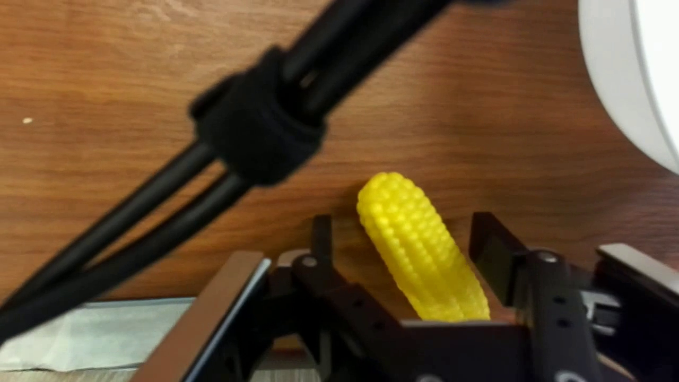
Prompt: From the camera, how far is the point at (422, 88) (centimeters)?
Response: I'd say 16.4 cm.

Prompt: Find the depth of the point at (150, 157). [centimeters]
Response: That's 15.0 cm.

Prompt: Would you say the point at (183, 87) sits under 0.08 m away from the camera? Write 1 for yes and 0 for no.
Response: 0

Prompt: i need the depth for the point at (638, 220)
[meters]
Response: It's roughly 0.191 m from the lens.

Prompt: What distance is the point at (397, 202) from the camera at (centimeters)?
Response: I'd estimate 14.3 cm.

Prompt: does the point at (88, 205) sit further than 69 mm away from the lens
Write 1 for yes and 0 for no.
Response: 1

